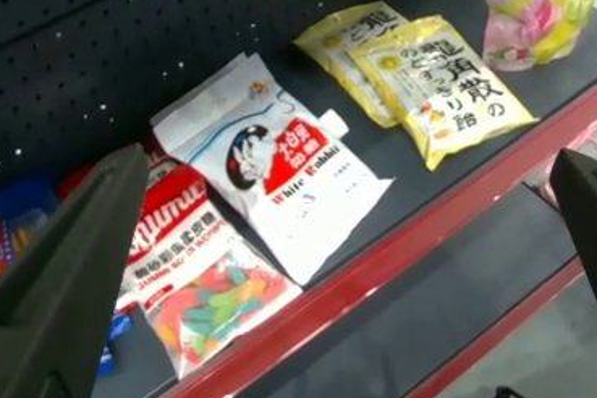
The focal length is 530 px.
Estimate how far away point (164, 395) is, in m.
0.449
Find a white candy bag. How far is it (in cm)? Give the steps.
Pixel: (237, 130)
Endpoints: (194, 90), (348, 235)
Size in pixels = √((348 - 194)² + (235 - 90)²) = 212 px
True size ≈ 22.1 cm
Distance = focal length · true size / size in pixels = 530 · 22.1 / 212 = 55.2 cm
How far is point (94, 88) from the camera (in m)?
0.561
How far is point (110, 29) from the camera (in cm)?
53.5
